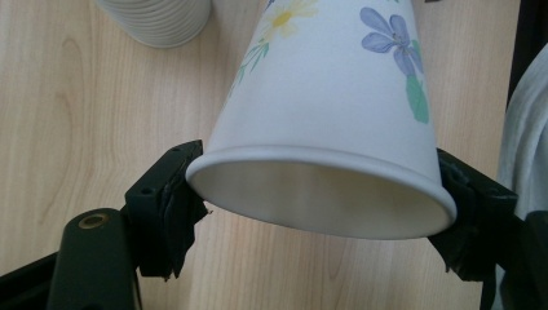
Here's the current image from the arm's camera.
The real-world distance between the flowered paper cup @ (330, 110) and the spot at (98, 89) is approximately 21.6cm.
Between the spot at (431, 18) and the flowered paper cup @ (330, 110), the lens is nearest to the flowered paper cup @ (330, 110).
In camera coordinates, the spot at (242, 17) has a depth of 21.5cm.
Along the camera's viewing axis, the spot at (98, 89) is 21.0cm out.
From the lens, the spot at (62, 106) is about 20.8cm away.
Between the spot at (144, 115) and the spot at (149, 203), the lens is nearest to the spot at (149, 203).
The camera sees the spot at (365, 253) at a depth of 22.1cm.
